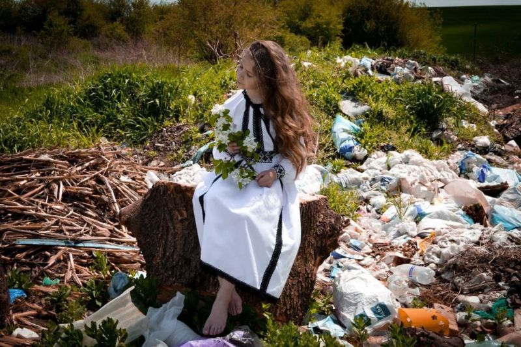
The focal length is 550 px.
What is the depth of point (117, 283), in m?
3.54
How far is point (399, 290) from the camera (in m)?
3.84
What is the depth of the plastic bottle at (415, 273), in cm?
411.3
